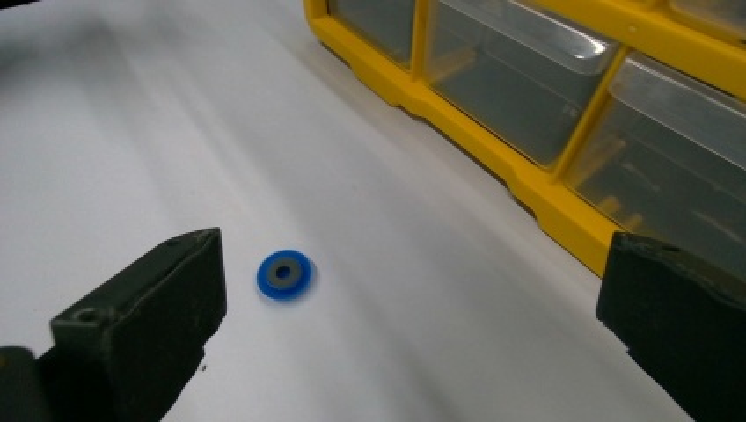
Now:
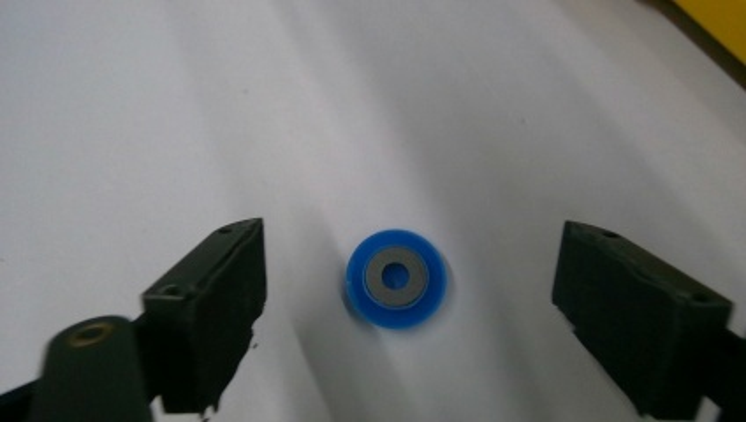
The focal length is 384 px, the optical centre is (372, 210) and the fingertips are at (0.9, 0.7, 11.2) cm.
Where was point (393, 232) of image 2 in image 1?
[282, 251]
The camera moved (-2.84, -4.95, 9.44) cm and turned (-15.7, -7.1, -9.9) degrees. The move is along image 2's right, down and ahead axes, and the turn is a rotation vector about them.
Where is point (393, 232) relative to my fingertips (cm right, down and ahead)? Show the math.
Match in image 1: (282, 251)
Lens distortion: small
With the camera's turn undone = (282, 251) rotated by (15.7, 7.1, 9.9) degrees = (334, 134)
Parallax in y = 134 − 232 = -98 px
Pixels from centre = 134 − 210 = -76 px
Depth = (focal length × move down − pixels from centre × move ahead) / parallax = (384 × (-4.95) − (-76) × 9.44) / (-98) = (-1900.8 − (-717.44)) / (-98) = -1183.36 / (-98) = 12.1 cm
Right of the camera = (x − centre x) × depth / focal length = (393 − 372) × 12.1 / 384 = 0.7 cm
Down from the camera = (y − centre y) × depth / focal length = (232 − 210) × 12.1 / 384 = 0.7 cm
From the fingertips = (right, down, depth) − fingertips = (0.7, 0.7, 12.1) − (0.9, 0.7, 11.2) = (-0.2, 0.0, 0.9) cm
Between the fingers? maybe
